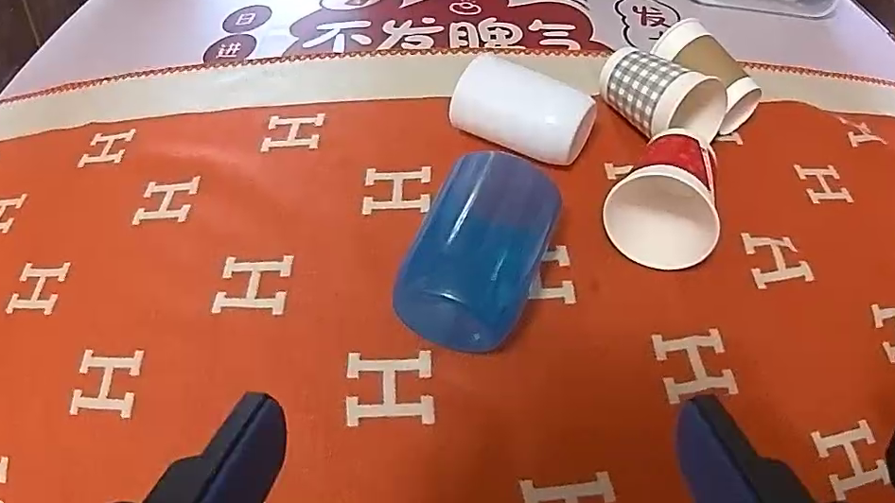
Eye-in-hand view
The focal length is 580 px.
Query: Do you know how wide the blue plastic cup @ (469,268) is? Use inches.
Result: about 2.7 inches
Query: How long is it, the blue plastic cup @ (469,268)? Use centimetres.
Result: about 12.0 centimetres
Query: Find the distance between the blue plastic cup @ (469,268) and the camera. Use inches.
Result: about 11.7 inches
